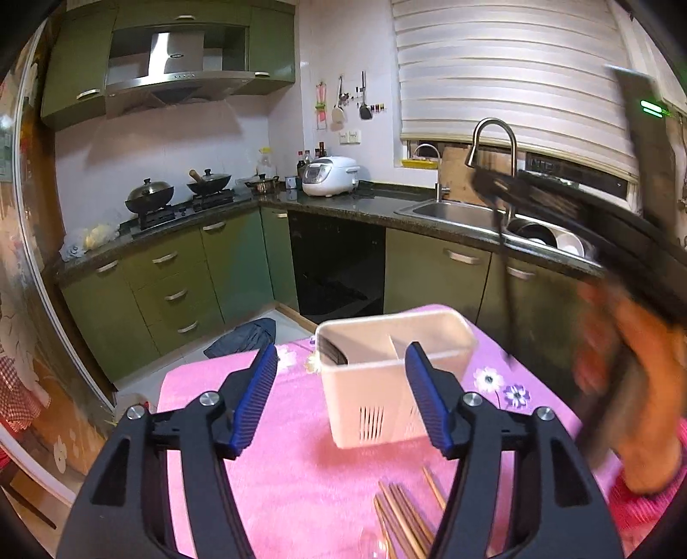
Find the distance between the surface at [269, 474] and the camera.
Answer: about 24.4cm
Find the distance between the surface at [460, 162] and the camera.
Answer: about 114.8cm
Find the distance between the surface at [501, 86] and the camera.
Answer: about 86.1cm
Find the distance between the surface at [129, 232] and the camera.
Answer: about 112.2cm
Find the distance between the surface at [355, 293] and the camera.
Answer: about 122.0cm
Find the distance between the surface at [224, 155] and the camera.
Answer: about 171.2cm
